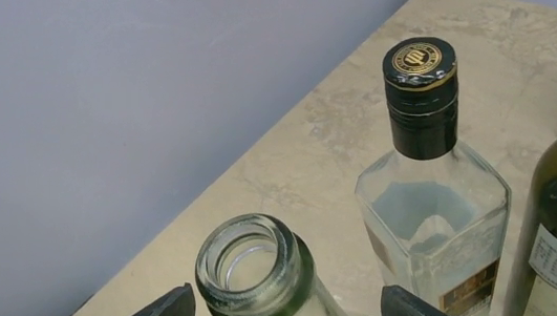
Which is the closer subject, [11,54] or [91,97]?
[11,54]

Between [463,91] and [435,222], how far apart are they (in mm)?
354

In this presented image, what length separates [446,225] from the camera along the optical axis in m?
0.223

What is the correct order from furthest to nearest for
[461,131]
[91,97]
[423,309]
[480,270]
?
[461,131] → [91,97] → [480,270] → [423,309]

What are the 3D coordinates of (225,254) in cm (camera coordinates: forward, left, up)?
(12.6, 1.5, -2.7)

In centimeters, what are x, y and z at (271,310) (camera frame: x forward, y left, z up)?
(11.5, 0.2, -3.9)

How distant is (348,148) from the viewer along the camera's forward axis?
52.8 centimetres

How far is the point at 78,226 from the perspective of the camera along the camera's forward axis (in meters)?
0.508

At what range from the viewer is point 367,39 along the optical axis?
700 millimetres

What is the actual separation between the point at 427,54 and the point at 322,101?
41.7cm

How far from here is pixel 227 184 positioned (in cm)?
55.1

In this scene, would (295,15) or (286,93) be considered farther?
(286,93)

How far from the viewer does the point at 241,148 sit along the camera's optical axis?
61.9cm

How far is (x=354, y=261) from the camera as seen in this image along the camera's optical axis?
1.429ft

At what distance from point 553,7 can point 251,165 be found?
1.419ft

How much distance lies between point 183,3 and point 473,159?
1.185 ft

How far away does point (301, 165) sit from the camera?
534 mm

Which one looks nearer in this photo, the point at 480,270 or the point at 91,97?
the point at 480,270

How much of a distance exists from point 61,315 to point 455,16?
0.632 m

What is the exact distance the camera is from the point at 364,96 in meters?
0.575

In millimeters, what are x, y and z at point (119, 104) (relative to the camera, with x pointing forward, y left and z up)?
(483, 166, 55)

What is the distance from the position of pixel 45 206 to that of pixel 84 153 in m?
0.066

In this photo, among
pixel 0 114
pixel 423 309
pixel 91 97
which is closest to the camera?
pixel 423 309
